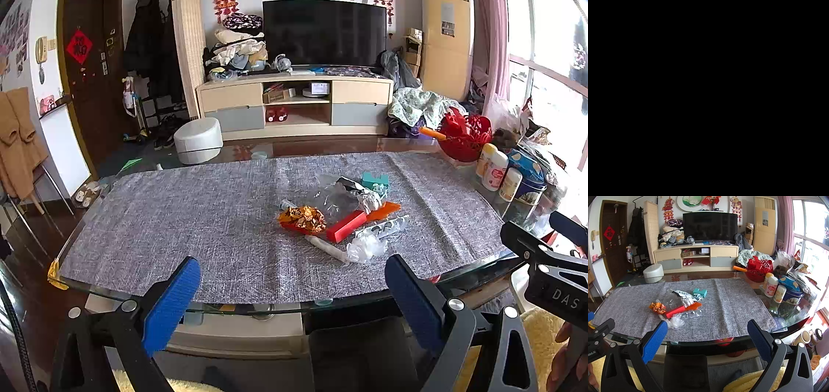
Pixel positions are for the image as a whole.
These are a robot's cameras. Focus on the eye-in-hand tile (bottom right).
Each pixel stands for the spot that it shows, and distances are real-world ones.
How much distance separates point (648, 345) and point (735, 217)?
7.313 feet

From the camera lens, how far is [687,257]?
1601 mm

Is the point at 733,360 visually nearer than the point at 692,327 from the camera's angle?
No

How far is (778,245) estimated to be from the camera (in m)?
1.410

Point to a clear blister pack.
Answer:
(691,314)

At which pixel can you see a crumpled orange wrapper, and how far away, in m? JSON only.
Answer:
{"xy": [658, 307], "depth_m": 0.338}

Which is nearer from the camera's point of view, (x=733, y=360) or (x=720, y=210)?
(x=733, y=360)

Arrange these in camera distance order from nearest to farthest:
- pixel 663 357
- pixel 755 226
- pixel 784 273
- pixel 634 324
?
pixel 634 324 → pixel 663 357 → pixel 784 273 → pixel 755 226

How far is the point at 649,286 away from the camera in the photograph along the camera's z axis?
21.93 inches

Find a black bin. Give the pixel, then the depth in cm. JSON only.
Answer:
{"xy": [685, 372], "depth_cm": 29.9}

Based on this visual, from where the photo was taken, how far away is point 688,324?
1.086 feet

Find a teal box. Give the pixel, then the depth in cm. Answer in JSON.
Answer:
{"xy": [700, 292], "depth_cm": 45.8}

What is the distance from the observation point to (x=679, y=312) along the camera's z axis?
364mm

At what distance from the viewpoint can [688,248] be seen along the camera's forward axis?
158.4 centimetres

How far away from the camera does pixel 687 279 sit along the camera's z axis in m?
0.624

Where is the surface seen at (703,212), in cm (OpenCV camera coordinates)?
(-9.4, -159.2, 141.9)

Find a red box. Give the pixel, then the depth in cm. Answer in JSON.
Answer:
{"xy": [675, 311], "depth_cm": 35.5}

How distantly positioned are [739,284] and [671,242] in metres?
1.626

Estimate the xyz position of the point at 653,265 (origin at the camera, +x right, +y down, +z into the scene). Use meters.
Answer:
(-0.922, -0.473, 1.423)

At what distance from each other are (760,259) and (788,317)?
1432 mm

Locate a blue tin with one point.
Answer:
(792, 295)

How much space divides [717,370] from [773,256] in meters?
1.950

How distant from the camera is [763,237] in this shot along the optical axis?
1.438 metres
